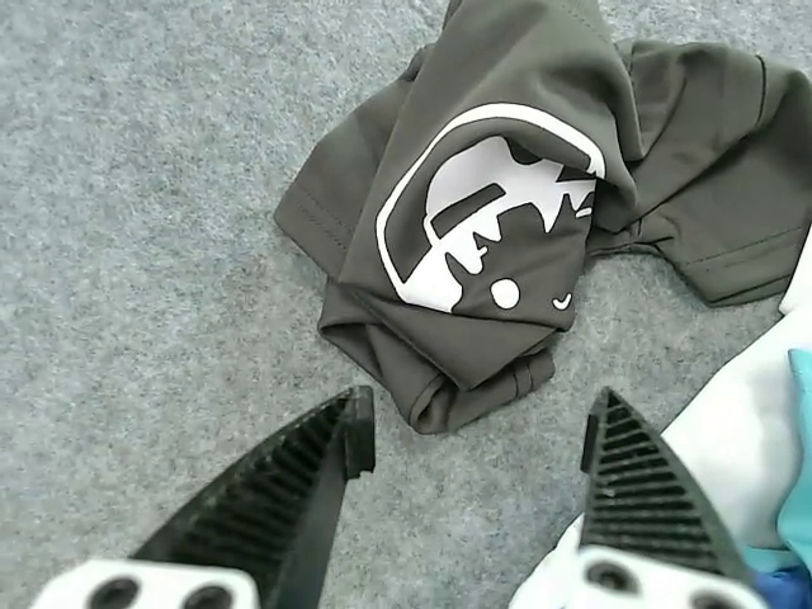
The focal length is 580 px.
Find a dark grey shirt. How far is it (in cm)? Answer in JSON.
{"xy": [508, 217], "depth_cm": 20.5}
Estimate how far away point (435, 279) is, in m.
0.202
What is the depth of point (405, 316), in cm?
20.8
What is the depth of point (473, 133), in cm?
18.3
